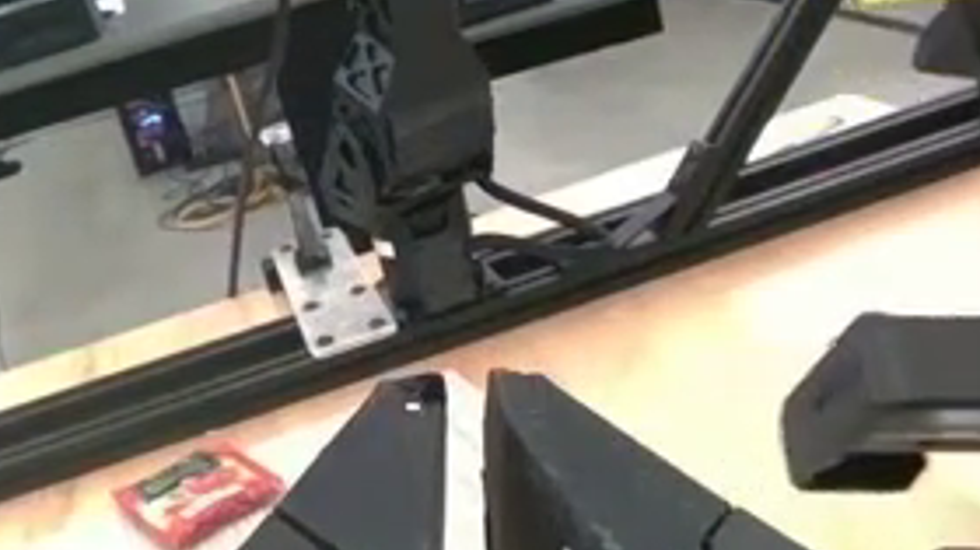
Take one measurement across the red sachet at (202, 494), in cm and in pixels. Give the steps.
Real size ≈ 6.3 cm
Edge pixels: (140, 526), (259, 466)
Apparent size = sqrt((259 - 140)^2 + (526 - 466)^2) = 133 px
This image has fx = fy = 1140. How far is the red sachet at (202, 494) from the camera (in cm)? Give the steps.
Depth = focal length * real size / apparent size = 1140 * 6.3 / 133 = 54.0 cm
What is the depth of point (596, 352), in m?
0.58
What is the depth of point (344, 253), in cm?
73.4
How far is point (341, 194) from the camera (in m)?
0.64
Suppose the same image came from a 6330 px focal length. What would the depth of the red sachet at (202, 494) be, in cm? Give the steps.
Depth = focal length * real size / apparent size = 6330 * 6.3 / 133 = 299.8 cm
